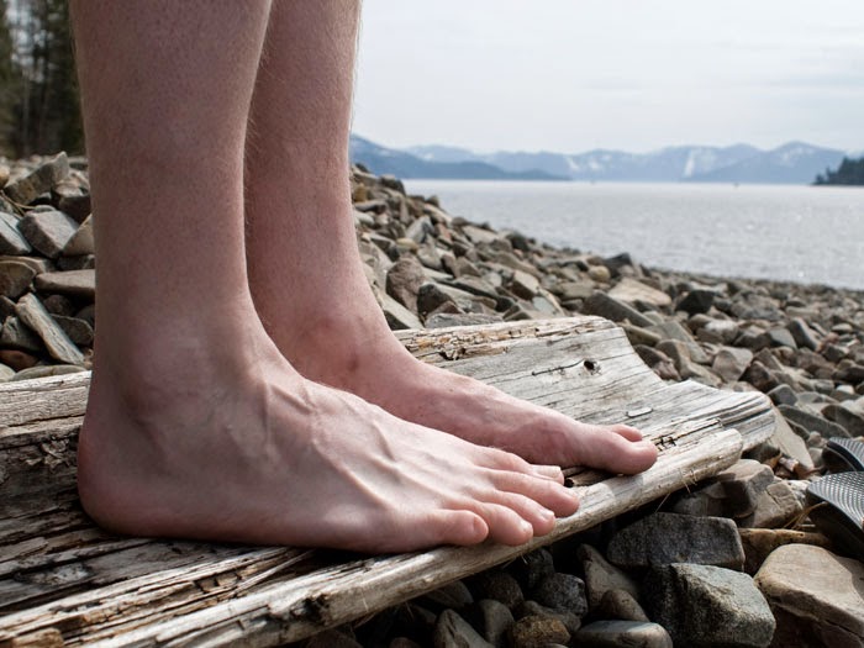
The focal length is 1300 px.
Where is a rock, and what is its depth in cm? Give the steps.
Position in the image: (677, 542)
Opposite edges: (609, 543), (739, 541)
Apparent size = sqrt((739 - 609)^2 + (543 - 541)^2) = 130 px
Real size: about 7.0 cm
Depth = focal length * real size / apparent size = 1300 * 7.0 / 130 = 70.0 cm
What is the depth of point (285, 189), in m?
0.637
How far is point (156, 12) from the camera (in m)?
0.512
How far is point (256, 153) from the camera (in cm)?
64.0
